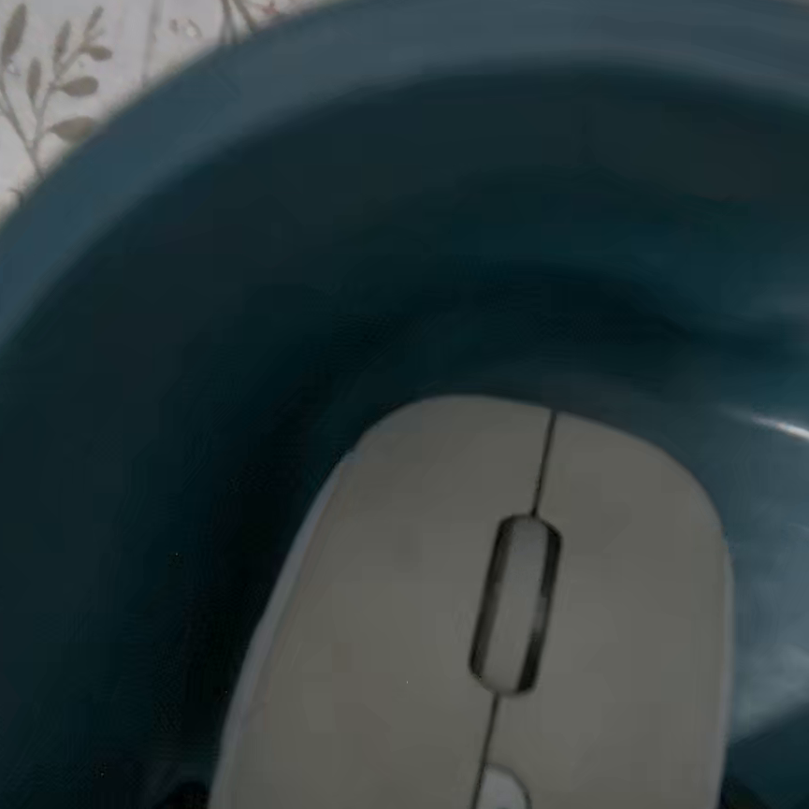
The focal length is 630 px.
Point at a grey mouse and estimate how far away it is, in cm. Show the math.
Position in the image: (478, 671)
Edge pixels: (237, 688), (723, 754)
Size in pixels = √((723 - 237)² + (754 - 688)²) = 490 px
Real size ≈ 5.8 cm
Depth = focal length · real size / size in pixels = 630 · 5.8 / 490 = 7.5 cm
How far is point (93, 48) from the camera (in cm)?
10.4
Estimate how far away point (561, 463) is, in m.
0.08
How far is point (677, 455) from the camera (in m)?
0.10
